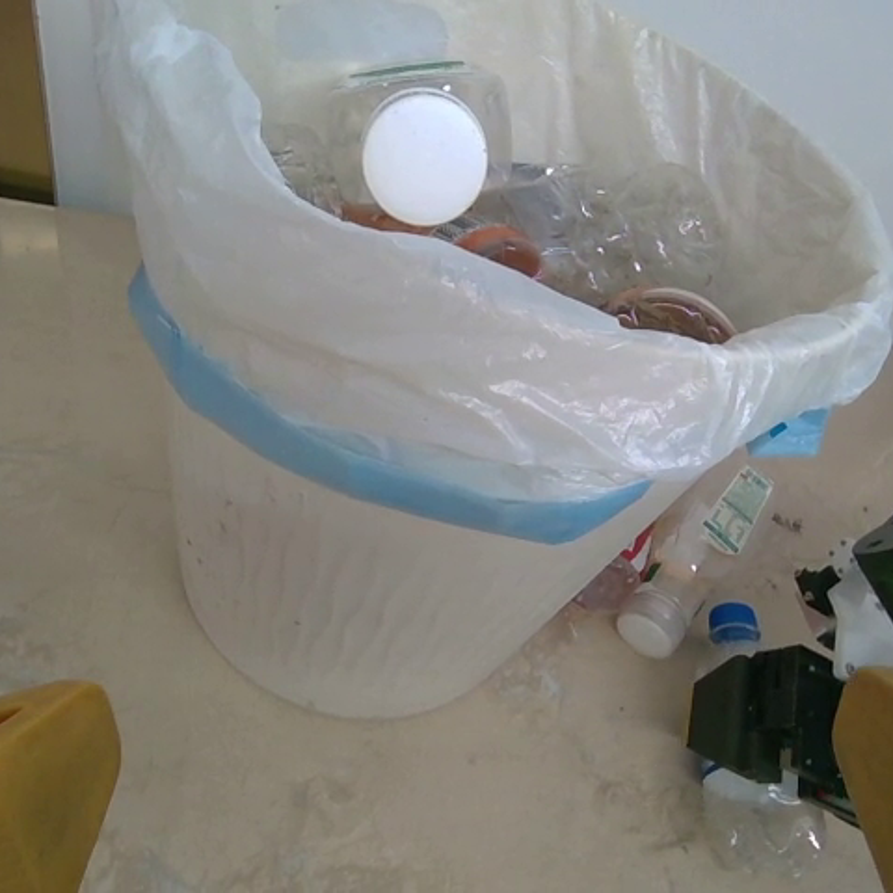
(1) If the image were cropped to keep only x < width / 2, would the blue cap @ (733, 618) be cut out?
Solution: Yes
(2) Which half of the photo should I crop off to remove the blue cap @ (733, 618), right or left?
Solution: Right
(3) Would cropping away the left half of this picture keep the bottle @ (761, 828) in view?
Solution: Yes
